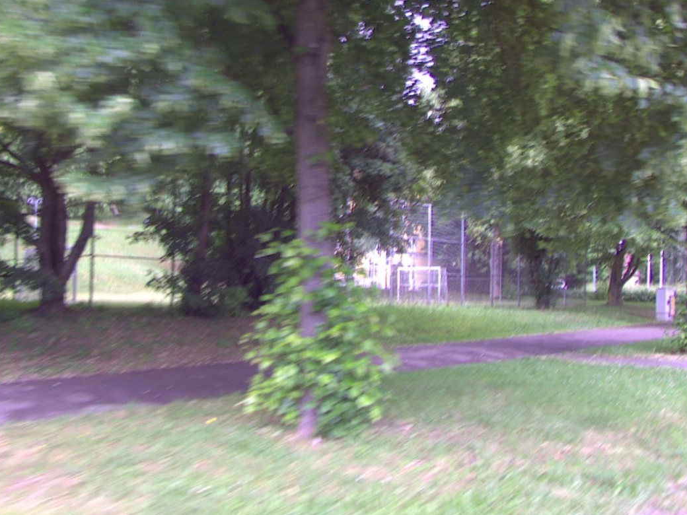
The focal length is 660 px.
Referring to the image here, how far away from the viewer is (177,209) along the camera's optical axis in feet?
56.0

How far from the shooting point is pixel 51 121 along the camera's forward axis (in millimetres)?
4476

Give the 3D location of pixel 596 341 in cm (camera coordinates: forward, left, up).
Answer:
(1884, -674, -220)

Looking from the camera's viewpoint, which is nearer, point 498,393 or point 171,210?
point 498,393

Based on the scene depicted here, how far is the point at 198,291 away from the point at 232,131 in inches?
456

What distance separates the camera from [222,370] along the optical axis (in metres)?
10.6

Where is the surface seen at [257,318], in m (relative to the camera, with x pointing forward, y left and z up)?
(6.30, 0.85, -0.57)

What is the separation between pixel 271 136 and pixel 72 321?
9.68 meters

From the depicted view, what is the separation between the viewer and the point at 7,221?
12609 mm

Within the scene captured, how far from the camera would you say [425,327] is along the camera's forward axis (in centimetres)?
1907

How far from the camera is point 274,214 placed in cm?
1805

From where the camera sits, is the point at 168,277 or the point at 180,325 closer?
the point at 180,325

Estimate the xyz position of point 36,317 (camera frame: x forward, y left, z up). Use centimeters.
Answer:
(1292, 639, -120)

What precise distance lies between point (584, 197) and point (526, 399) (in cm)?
257

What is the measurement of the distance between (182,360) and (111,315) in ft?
11.1

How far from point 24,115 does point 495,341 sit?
1487cm

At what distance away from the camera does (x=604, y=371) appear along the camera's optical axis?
11312 mm

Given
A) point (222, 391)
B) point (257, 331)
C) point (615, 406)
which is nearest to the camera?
point (257, 331)

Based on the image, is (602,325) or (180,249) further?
(602,325)

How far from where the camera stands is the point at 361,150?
47.2ft

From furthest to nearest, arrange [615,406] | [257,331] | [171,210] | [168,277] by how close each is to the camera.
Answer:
[171,210]
[168,277]
[615,406]
[257,331]

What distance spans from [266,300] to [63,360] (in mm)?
5962

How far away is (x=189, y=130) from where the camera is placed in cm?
500
